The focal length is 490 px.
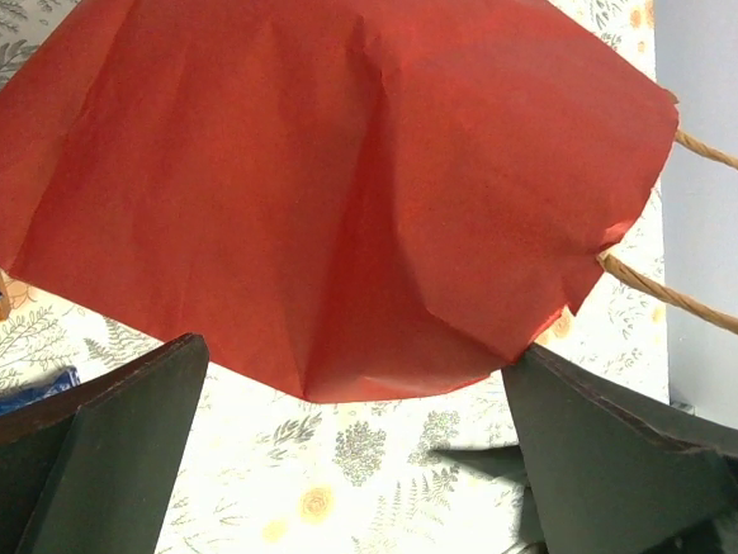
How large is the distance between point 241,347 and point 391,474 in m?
0.331

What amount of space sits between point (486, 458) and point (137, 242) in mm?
266

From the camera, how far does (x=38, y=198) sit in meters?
0.197

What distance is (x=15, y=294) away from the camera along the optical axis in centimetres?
30.4

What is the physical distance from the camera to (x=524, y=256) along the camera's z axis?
0.487 feet

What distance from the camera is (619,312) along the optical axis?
2.195 feet

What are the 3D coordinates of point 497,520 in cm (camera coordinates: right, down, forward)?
(14.9, 28.2, 56.6)

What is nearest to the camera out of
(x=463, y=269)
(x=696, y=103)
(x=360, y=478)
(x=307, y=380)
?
(x=463, y=269)

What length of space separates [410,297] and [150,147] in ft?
0.407

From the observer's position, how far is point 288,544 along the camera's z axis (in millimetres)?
421

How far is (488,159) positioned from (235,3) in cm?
12.3

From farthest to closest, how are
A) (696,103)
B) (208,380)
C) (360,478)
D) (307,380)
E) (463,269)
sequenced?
(696,103)
(360,478)
(208,380)
(307,380)
(463,269)

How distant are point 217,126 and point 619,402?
6.58 inches

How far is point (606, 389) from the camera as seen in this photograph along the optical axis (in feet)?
0.326

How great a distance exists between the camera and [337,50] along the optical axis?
0.179 m

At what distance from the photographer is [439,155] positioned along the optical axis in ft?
0.493

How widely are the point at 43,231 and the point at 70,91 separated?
58 mm

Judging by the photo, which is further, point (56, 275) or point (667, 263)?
point (667, 263)

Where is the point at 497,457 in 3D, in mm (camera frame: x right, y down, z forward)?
(88, 123, 334)

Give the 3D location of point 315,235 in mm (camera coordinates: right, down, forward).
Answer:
(-20, -16, 188)

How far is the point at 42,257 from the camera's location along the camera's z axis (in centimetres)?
19.8

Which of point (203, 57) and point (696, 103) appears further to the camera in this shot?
point (696, 103)
